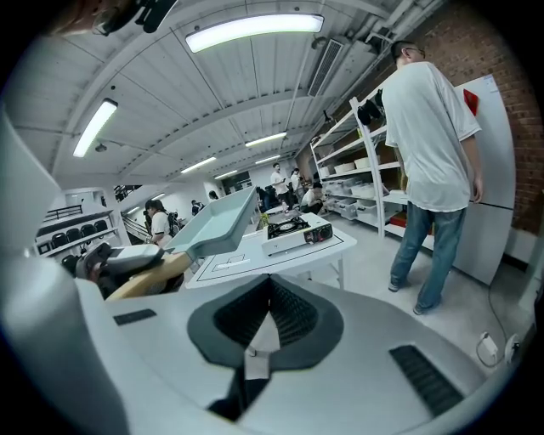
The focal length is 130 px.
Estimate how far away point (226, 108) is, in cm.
201.6
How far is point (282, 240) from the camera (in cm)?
56.7
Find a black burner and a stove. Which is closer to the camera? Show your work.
Black burner: pixel (276, 230), depth ≈ 63.9 cm
Stove: pixel (308, 228), depth ≈ 57.1 cm
Compare the depths: 57.1 < 63.9
Closer to the camera: stove
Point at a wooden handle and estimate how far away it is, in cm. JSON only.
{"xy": [174, 265], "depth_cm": 13.0}
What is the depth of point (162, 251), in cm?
12.2
